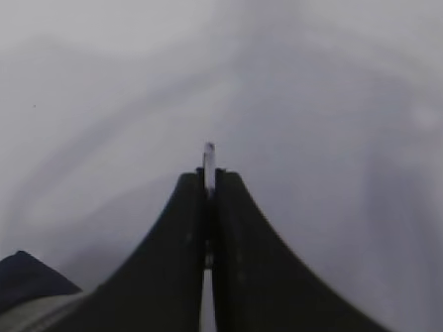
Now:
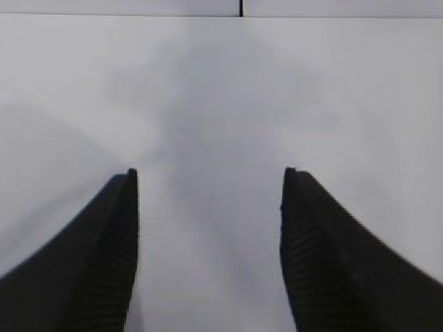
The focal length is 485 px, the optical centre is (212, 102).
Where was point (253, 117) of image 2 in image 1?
[301, 8]
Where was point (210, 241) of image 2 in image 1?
[258, 173]
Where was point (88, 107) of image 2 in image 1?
[88, 20]
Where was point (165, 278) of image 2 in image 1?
hidden
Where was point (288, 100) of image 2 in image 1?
out of view
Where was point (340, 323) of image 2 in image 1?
on the gripper
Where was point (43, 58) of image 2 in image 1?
out of view
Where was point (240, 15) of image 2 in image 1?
out of view
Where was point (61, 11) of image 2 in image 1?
out of view
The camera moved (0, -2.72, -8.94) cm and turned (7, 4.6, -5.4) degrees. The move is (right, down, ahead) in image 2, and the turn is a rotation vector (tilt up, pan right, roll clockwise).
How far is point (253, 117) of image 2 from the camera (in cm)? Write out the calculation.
Match in image 1: (301, 8)
Lens distortion: small
Corrected for the turn = (301, 8) rotated by (-7, -4.6, 5.4) degrees = (266, 76)
Parallax in y = 76 - 117 = -41 px
Pixels from centre = 76 - 102 = -26 px
Depth = (focal length × move down - pixels from centre × move ahead) / parallax = (485 × (-2.72) - (-26) × (-8.94)) / (-41) = (-1319.2 - 232.44) / (-41) = -1551.64 / (-41) = 37.8 cm
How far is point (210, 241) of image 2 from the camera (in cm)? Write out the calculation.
Match in image 1: (258, 173)
Lens distortion: small
Corrected for the turn = (258, 173) rotated by (-7, -4.6, 5.4) degrees = (210, 237)
Parallax in y = 237 - 241 = -4 px, too small to triangulate
Depth by eye ≈ 32.8 cm
